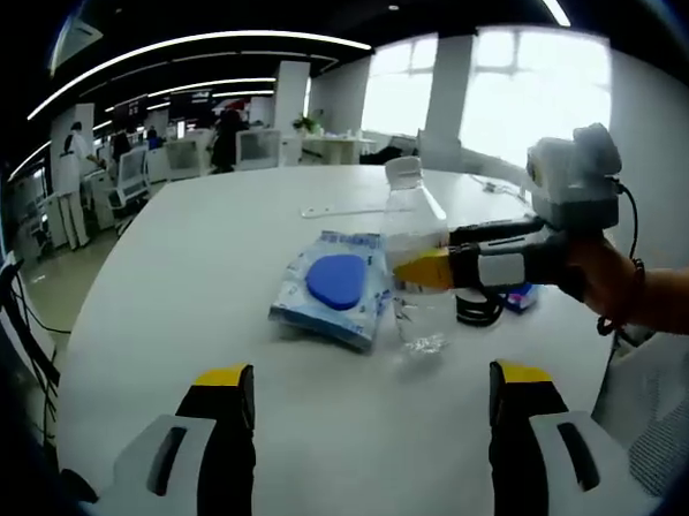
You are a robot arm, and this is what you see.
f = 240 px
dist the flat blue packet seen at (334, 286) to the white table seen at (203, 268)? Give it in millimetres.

approx 202 mm

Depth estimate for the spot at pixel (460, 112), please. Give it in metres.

Somewhere near 2.407 m.

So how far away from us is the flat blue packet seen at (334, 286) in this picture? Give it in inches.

The depth is 11.6 in.

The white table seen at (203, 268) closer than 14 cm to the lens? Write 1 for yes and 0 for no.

0

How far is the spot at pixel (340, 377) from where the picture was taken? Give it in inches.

Maybe 7.9 in.

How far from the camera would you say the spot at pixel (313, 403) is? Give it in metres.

0.175 m, roughly.

